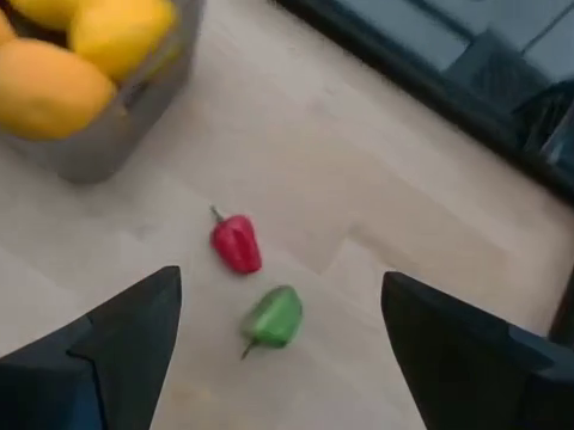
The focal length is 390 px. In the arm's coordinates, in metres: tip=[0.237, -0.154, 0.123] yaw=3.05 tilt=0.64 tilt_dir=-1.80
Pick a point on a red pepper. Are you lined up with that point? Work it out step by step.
Red pepper: at (237, 243)
Where the gripper would land if lowered straight down: (244, 306)
Gap right in the image: about -0.006 m
Gap up in the image: about 0.036 m
Image right, in the arm's axes = (cos(yaw), sin(yaw)) = (cos(3.05), sin(3.05)) = (-0.996, 0.091)
Image up, in the arm's axes = (-sin(yaw), cos(yaw)) = (-0.091, -0.996)
Move = gap right * image right + gap up * image up = -0.006 * (-0.996, 0.091) + 0.036 * (-0.091, -0.996) = (0.003, -0.036) m
Goal = tip + move = (0.237, -0.154) + (0.003, -0.036) = (0.240, -0.190) m
Distance to move = sqrt(0.003^2 + (-0.036)^2) = 0.036 m
Lined up (within 0.02 m)? 0.036 >= 0.02, so no
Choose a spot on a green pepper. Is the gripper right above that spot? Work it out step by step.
Green pepper: at (273, 317)
Where the gripper would land if lowered straight down: (244, 306)
Gap right in the image: about 0.014 m
Gap up in the image: about -0.007 m
Image right, in the arm's axes = (cos(yaw), sin(yaw)) = (cos(3.05), sin(3.05)) = (-0.996, 0.091)
Image up, in the arm's axes = (-sin(yaw), cos(yaw)) = (-0.091, -0.996)
Move = gap right * image right + gap up * image up = 0.014 * (-0.996, 0.091) + (-0.007) * (-0.091, -0.996) = (-0.013, 0.008) m
Goal = tip + move = (0.237, -0.154) + (-0.013, 0.008) = (0.224, -0.146) m
Distance to move = sqrt((-0.013)^2 + 0.008^2) = 0.015 m
Lined up (within 0.02 m)? 0.015 < 0.02, so yes
